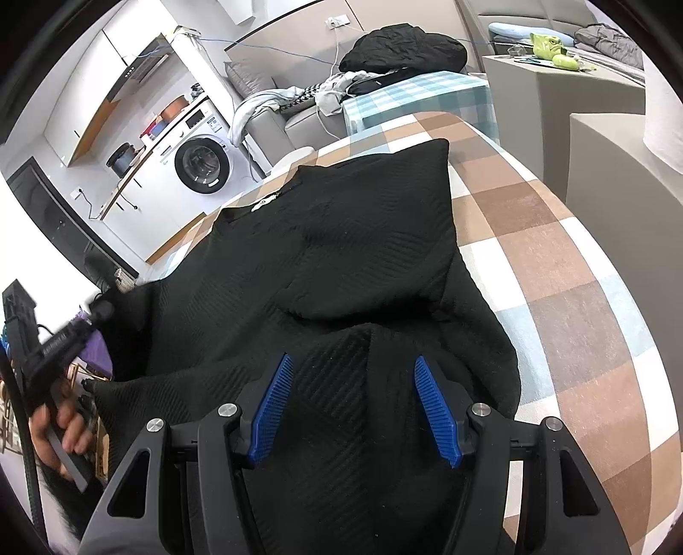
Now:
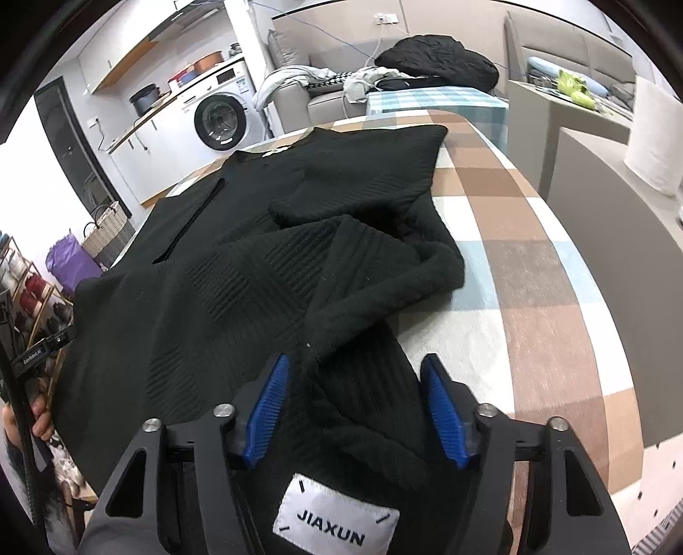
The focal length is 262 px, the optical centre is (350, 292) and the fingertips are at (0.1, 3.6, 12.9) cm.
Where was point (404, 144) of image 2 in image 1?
[409, 178]
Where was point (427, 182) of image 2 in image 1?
[451, 234]
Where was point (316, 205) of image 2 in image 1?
[330, 291]
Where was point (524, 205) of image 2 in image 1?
[560, 234]
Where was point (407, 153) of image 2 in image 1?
[416, 192]
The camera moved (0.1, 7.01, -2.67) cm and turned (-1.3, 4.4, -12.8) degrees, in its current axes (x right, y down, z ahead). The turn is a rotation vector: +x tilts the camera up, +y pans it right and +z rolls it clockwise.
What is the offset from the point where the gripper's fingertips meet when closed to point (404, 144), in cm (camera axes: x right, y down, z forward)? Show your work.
Same point in image 1: (409, 178)
Lens distortion: too large to triangulate
Depth ≈ 26.9 cm
Right of the camera ≈ 6.4 cm
Down from the camera ≈ -17.5 cm
Offset = (right, down, depth) − fingertips = (6.4, -17.5, 26.9) − (0.1, 3.6, 12.9) = (6.3, -21.1, 14.0) cm
Between the fingers? no
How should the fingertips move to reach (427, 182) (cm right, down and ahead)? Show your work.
Same point in image 1: (451, 234)
Lens distortion: too large to triangulate
Depth ≈ 21.6 cm
Right of the camera ≈ 7.1 cm
Down from the camera ≈ -10.1 cm
Offset = (right, down, depth) − fingertips = (7.1, -10.1, 21.6) − (0.1, 3.6, 12.9) = (7.0, -13.7, 8.7) cm
Between the fingers? no
